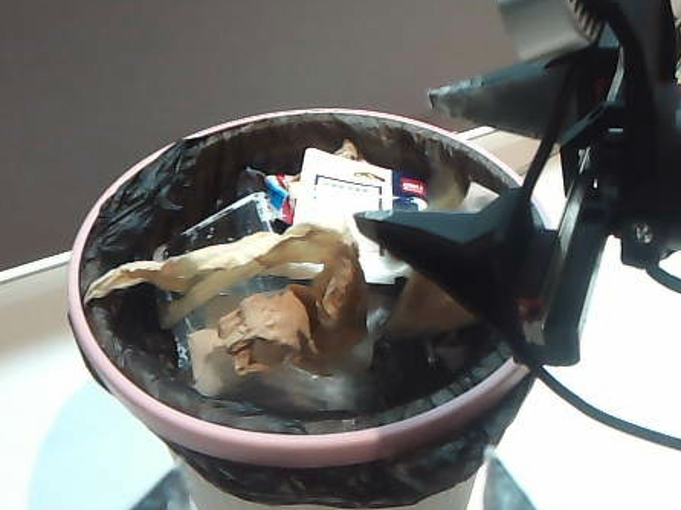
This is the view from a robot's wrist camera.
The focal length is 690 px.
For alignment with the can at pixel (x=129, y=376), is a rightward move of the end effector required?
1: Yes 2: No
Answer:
2
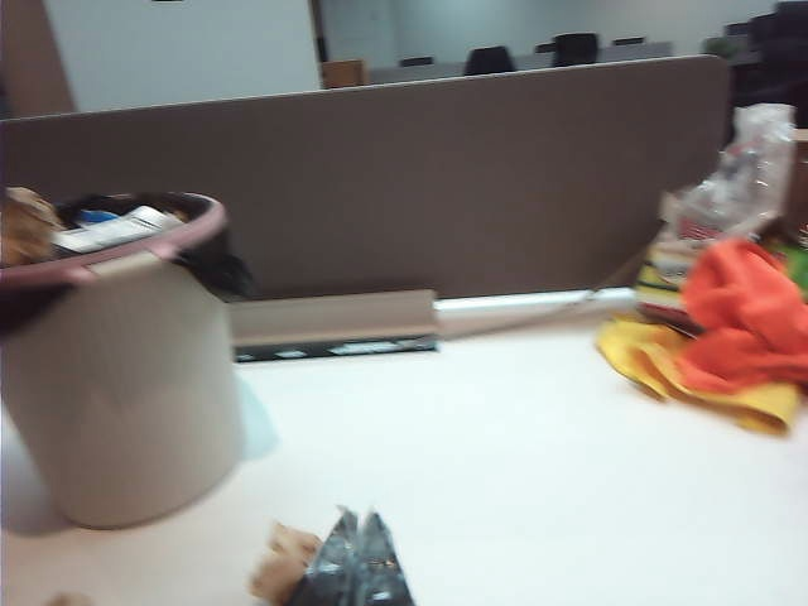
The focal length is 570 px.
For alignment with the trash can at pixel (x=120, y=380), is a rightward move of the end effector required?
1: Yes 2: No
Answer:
2
